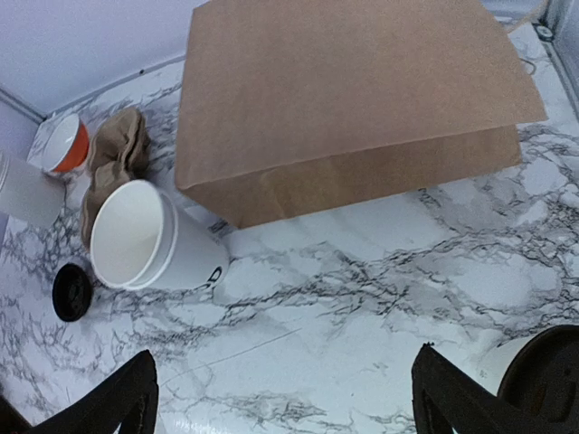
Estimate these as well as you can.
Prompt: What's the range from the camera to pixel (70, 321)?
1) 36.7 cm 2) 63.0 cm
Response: 1)

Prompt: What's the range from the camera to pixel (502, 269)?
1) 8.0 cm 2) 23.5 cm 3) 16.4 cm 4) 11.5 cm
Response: 2)

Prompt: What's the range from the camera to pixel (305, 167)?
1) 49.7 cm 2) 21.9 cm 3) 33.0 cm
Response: 2)

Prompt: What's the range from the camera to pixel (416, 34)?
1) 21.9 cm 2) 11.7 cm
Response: 1)

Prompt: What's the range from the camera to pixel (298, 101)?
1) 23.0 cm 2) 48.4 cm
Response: 1)

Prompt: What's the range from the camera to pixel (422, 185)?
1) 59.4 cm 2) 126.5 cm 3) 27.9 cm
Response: 3)

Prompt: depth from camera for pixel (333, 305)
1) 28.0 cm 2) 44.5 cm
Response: 1)

